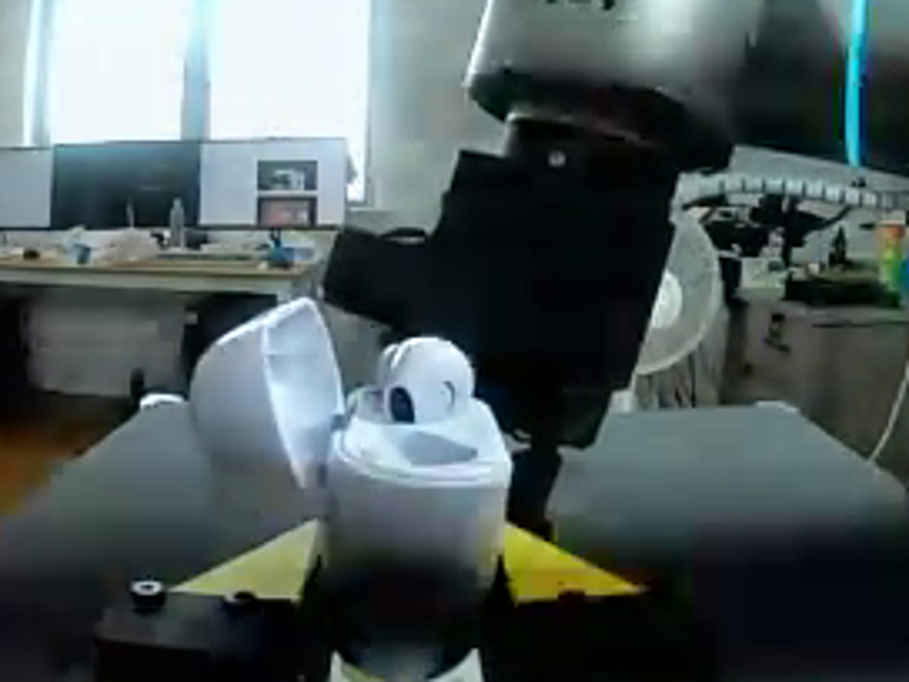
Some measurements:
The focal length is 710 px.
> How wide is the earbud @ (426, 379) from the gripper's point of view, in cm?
1.5
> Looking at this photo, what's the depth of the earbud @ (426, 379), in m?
0.104
